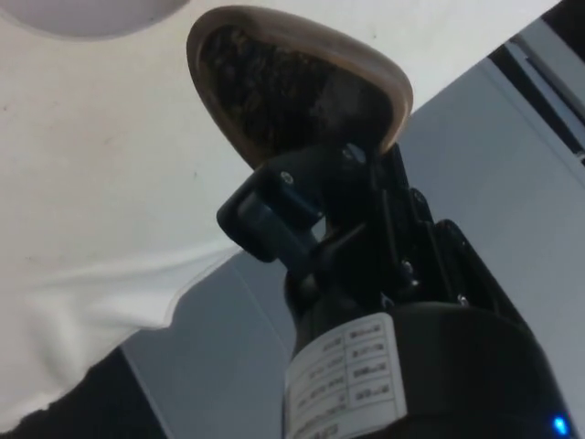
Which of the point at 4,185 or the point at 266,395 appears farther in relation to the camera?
the point at 266,395

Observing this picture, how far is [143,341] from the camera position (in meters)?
1.55

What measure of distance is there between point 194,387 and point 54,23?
1.34 metres

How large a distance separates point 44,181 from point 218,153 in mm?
165

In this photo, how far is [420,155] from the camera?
1.35m

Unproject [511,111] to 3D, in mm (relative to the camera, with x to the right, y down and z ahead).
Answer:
(495, -270, 1277)

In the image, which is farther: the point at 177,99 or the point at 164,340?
the point at 164,340

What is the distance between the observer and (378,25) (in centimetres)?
50.6

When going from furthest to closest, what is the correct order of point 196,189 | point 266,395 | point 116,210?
point 266,395
point 196,189
point 116,210

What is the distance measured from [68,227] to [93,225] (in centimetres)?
2.7

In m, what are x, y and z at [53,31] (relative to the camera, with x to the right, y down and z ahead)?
(-0.109, -0.089, 0.253)

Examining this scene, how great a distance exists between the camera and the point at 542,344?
1.23 metres

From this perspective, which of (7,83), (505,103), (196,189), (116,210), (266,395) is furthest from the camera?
(266,395)

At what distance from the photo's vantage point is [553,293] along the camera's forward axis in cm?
123.4

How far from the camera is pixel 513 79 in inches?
49.62

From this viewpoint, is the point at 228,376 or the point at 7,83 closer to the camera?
the point at 7,83

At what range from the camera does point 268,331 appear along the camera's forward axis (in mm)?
1420

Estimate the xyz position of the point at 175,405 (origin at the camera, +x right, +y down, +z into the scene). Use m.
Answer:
(-0.317, 0.473, 1.500)

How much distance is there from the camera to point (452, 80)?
727 mm

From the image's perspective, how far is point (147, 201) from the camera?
0.54 m

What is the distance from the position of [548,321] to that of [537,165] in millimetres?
348

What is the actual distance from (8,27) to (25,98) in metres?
0.06

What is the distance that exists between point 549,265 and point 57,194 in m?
1.10
